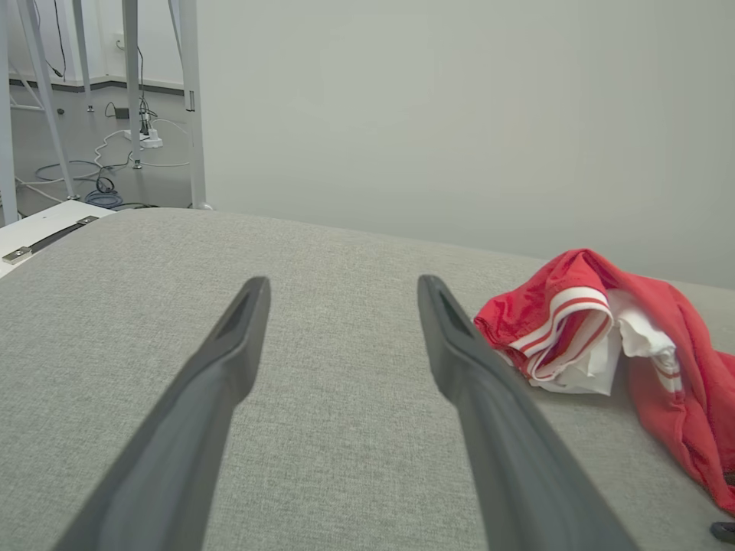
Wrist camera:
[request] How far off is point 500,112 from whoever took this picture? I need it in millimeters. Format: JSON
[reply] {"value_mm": 610}
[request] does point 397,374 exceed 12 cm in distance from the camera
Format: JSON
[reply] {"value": true}
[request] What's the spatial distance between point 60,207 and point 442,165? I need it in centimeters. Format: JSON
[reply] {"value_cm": 84.6}
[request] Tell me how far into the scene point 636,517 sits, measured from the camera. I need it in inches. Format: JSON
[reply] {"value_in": 8.9}
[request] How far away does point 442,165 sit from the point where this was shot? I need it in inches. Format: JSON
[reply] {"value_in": 26.0}
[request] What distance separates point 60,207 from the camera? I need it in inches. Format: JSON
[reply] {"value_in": 30.5}
